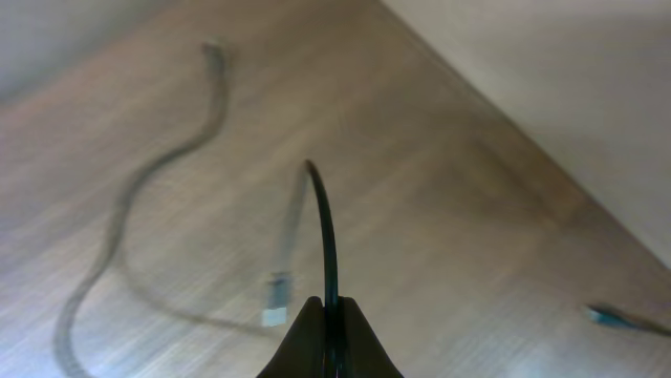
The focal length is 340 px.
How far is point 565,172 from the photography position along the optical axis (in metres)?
0.296

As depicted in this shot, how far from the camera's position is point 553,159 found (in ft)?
0.981

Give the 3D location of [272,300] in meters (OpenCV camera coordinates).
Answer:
(-0.046, 0.086, 0.261)

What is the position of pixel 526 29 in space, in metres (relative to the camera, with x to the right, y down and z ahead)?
(0.142, -0.115, 0.245)

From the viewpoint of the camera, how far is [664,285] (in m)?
0.276

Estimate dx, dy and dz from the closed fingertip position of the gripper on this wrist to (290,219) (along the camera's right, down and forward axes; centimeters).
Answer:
(-3.3, -0.9, 18.2)

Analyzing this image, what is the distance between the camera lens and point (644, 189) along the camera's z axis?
0.254 m

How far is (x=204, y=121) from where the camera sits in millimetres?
295

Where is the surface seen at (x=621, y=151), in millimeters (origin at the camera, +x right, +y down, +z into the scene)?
(214, -27, 249)

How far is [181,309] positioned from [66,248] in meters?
0.105

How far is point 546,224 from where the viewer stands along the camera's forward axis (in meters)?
0.284

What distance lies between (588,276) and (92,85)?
17.83 inches

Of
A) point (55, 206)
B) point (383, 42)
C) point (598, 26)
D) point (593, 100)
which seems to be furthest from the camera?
point (383, 42)

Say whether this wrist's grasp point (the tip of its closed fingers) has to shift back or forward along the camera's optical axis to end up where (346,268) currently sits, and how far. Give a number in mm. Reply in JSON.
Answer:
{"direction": "forward", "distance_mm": 174}

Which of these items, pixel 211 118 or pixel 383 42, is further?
pixel 383 42

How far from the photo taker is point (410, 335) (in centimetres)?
25.8

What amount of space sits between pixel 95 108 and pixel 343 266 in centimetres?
25.3

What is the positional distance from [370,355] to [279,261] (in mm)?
214

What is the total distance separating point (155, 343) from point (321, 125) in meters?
0.214

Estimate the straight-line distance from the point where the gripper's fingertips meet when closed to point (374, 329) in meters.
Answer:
0.182

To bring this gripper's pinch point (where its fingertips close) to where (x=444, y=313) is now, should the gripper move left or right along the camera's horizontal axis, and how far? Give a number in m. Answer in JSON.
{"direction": "right", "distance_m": 0.087}

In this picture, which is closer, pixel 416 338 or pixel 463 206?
pixel 416 338

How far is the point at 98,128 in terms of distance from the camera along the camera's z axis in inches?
11.39

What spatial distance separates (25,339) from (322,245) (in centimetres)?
22.7

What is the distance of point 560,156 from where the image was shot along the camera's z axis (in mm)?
292

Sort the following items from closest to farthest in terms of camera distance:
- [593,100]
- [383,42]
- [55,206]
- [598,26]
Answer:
[598,26]
[593,100]
[55,206]
[383,42]

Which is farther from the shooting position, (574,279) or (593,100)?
(574,279)
